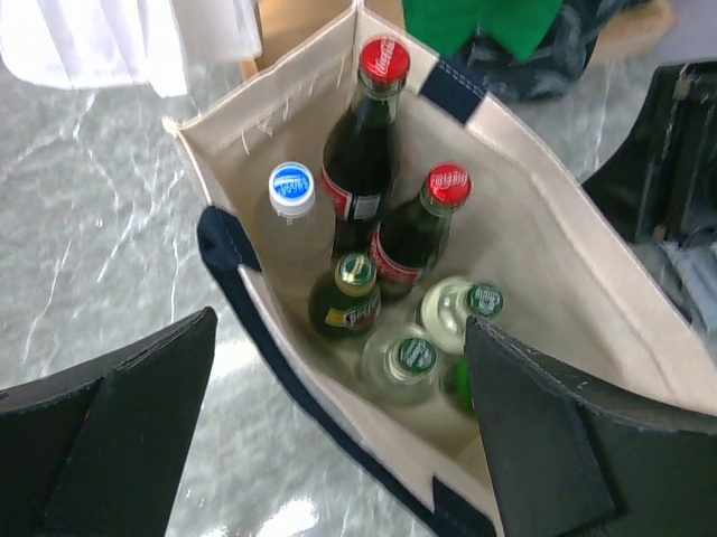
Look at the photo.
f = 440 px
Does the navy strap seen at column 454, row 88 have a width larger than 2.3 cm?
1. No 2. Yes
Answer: 2. Yes
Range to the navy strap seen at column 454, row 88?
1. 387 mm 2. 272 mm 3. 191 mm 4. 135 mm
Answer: 2. 272 mm
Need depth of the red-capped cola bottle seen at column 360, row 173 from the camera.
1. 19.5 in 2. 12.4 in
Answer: 2. 12.4 in
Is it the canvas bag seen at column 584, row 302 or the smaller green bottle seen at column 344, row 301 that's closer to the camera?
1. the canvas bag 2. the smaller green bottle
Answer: 1. the canvas bag
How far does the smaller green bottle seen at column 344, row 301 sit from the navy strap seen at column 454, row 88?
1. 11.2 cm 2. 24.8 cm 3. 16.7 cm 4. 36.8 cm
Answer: 3. 16.7 cm
